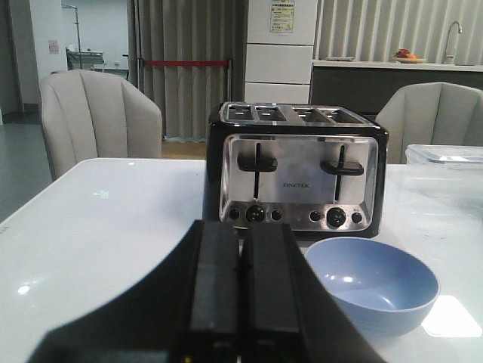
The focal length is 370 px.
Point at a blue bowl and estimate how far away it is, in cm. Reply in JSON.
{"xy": [381, 286], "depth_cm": 43.0}
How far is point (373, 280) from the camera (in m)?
0.437
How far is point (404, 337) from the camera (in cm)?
37.4
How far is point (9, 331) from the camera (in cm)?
36.0
